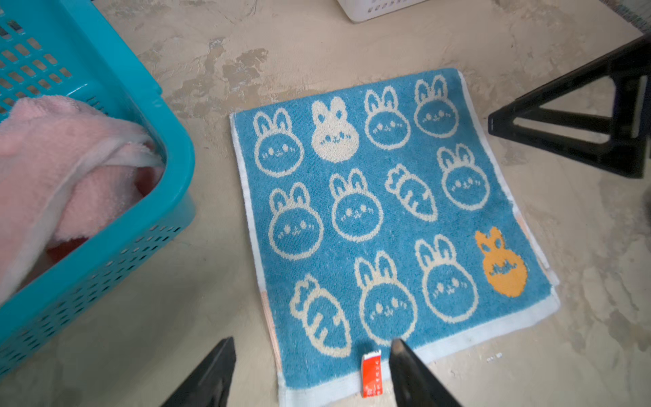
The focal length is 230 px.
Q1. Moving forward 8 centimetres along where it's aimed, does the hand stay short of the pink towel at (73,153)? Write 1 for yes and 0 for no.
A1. 0

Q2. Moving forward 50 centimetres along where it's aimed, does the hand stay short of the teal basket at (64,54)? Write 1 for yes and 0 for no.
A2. 0

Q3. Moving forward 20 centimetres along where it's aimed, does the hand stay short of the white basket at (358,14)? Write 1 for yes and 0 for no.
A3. 1

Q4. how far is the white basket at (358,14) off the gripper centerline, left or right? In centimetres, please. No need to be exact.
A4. right: 6 centimetres

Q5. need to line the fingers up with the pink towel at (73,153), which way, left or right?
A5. left

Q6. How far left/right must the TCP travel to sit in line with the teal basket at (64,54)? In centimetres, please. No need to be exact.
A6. left: 24 centimetres

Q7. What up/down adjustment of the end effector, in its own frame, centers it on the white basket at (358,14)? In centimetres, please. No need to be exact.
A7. up: 15 centimetres

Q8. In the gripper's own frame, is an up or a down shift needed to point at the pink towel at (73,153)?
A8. up

